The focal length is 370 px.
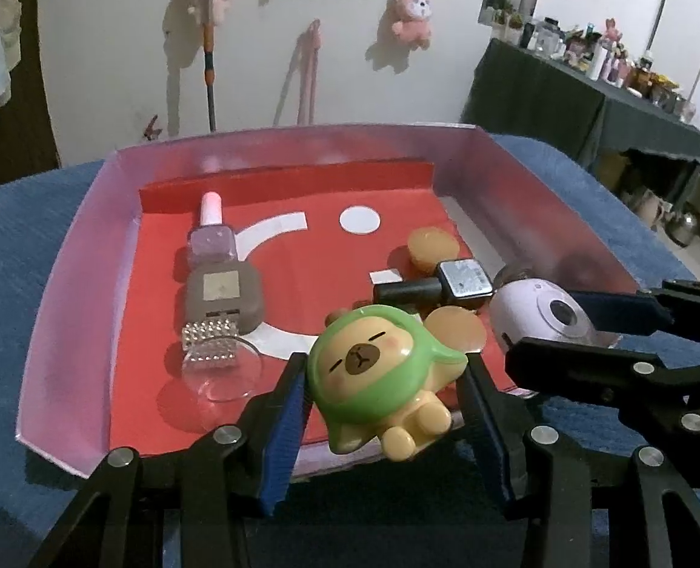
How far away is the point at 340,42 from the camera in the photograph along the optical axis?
1.199 metres

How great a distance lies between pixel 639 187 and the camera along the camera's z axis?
5.439 ft

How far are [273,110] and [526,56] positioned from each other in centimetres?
103.1

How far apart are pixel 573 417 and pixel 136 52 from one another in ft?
4.954

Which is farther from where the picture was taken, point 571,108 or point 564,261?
point 571,108

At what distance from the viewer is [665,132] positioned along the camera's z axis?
41.52 inches

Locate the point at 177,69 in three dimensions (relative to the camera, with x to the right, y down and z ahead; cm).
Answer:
(-64.9, -76.4, 109.5)

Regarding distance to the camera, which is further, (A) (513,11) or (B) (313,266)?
(A) (513,11)

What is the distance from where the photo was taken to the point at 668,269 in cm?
30.7

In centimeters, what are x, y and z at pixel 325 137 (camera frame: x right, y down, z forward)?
(-2.1, -11.5, 28.0)

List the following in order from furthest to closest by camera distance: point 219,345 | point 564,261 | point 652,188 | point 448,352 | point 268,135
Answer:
point 652,188
point 268,135
point 564,261
point 219,345
point 448,352

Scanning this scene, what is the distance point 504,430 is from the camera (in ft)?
0.252

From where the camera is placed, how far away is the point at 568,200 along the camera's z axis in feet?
1.250

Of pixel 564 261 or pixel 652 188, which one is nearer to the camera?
pixel 564 261

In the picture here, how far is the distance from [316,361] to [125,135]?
5.033 ft

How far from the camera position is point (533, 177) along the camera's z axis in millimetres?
255

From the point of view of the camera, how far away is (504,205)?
29.4 cm

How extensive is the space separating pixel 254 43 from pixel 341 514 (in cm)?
140.7

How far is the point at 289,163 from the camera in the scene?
0.287 m

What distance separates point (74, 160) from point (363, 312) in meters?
1.660

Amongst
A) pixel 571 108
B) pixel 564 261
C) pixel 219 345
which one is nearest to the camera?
pixel 219 345

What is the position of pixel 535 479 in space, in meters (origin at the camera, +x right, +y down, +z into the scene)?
(0.039, 0.043, 0.065)

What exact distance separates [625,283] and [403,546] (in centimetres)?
19.9
